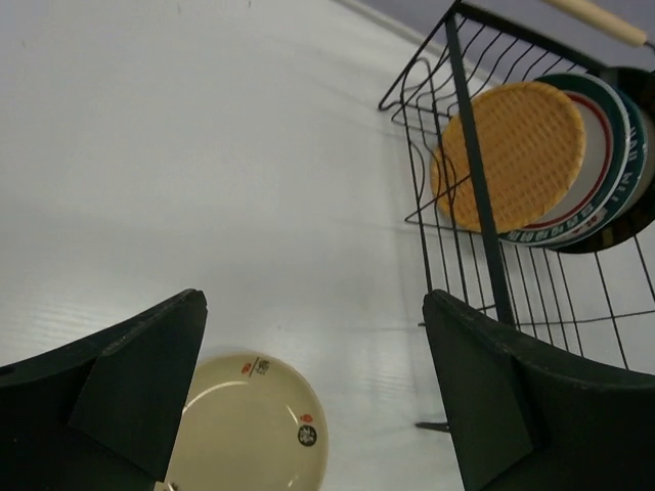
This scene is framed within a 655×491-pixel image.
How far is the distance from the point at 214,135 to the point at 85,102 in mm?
114

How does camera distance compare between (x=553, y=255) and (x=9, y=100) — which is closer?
(x=9, y=100)

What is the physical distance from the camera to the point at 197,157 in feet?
1.266

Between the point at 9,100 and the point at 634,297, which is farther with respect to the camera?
the point at 634,297

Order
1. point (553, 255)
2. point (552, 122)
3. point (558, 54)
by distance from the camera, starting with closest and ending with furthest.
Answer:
point (552, 122) → point (558, 54) → point (553, 255)

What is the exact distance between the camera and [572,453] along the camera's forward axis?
2.46 inches

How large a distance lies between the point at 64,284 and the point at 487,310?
43.8 cm

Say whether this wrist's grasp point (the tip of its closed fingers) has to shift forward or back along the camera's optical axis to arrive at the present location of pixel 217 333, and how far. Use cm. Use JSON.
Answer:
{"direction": "forward", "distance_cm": 19.6}

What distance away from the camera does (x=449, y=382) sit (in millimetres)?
122

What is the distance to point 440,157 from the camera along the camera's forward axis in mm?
515

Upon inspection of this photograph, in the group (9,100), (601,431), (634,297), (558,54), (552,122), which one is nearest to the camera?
(601,431)

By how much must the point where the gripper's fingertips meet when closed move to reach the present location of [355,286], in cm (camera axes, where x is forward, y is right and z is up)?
(27.1, 3.2, -2.1)

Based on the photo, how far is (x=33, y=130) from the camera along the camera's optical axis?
0.329 meters

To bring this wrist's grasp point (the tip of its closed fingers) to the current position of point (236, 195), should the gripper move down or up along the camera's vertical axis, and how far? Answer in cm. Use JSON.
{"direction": "up", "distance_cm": 7.0}

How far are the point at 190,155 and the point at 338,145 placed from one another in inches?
6.63

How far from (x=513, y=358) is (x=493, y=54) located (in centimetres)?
68.8

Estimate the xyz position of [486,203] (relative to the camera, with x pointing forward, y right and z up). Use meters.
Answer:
(0.320, 0.125, 0.039)

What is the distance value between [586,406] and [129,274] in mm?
340

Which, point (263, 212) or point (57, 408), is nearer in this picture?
point (57, 408)

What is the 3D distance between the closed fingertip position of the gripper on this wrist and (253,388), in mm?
222

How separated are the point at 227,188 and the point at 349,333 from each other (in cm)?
18.7

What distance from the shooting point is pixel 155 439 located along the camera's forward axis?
0.351 feet

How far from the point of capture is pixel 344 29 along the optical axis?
0.530 metres

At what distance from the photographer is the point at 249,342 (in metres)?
0.355

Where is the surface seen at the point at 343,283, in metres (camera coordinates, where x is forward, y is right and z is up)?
(0.415, 0.013, -0.034)

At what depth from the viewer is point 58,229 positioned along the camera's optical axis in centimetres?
31.6

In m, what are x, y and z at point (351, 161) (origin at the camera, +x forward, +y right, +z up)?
(0.468, 0.025, 0.105)
